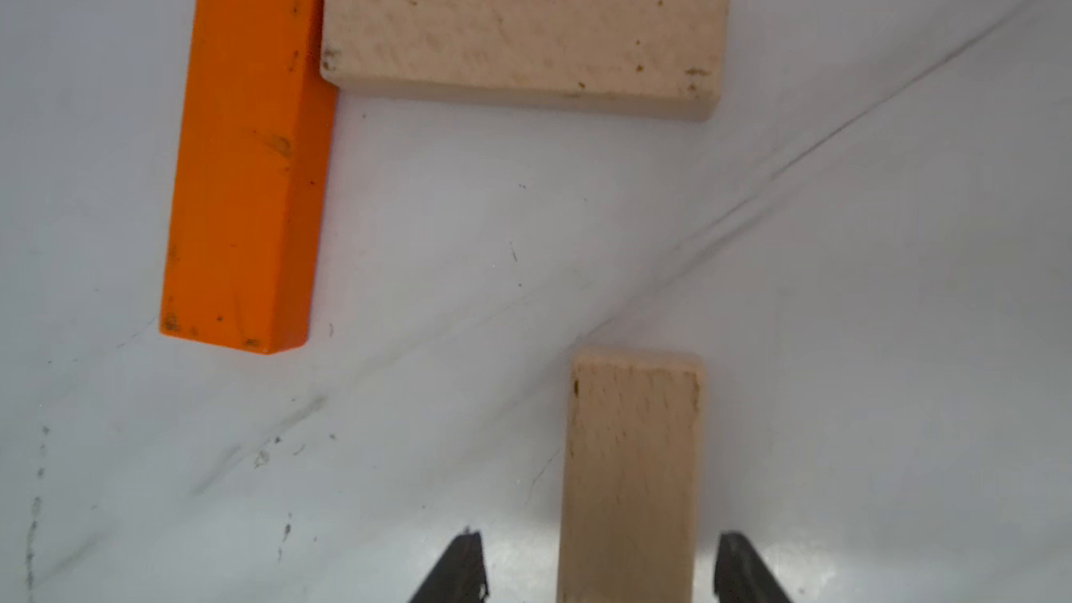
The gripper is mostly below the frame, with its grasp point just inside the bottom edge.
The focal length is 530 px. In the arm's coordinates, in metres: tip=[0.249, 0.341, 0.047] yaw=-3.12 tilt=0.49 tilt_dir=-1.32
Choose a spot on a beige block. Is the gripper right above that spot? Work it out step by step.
Beige block: at (562, 29)
Going straight down, the gripper lands at: (610, 523)
Error right in the picture ≈ -0.011 m
Error up in the picture ≈ 0.098 m
Picture right, in the arm's axes = (cos(yaw), sin(yaw)) = (cos(-3.12), sin(-3.12)) = (-1.000, -0.022)
Picture up, in the arm's axes = (-sin(yaw), cos(yaw)) = (0.022, -1.000)
Move = error right × picture right + error up × picture up = -0.011 × (-1.000, -0.022) + 0.098 × (0.022, -1.000) = (0.013, -0.098) m
Target = tip + move = (0.249, 0.341) + (0.013, -0.098) = (0.262, 0.243) m
Distance to move = √(0.013² + (-0.098)²) = 0.099 m
Lined up (within 0.02 m)? 0.099 ≥ 0.02, so no
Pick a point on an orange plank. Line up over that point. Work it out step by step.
Orange plank: at (259, 104)
Going straight down, the gripper lands at: (610, 523)
Error right in the picture ≈ -0.081 m
Error up in the picture ≈ 0.086 m
Picture right, in the arm's axes = (cos(yaw), sin(yaw)) = (cos(-3.12), sin(-3.12)) = (-1.000, -0.022)
Picture up, in the arm's axes = (-sin(yaw), cos(yaw)) = (0.022, -1.000)
Move = error right × picture right + error up × picture up = -0.081 × (-1.000, -0.022) + 0.086 × (0.022, -1.000) = (0.083, -0.084) m
Target = tip + move = (0.249, 0.341) + (0.083, -0.084) = (0.332, 0.257) m
Distance to move = √(0.083² + (-0.084)²) = 0.118 m
Lined up to begin with (within 0.02 m)? 0.118 ≥ 0.02, so no
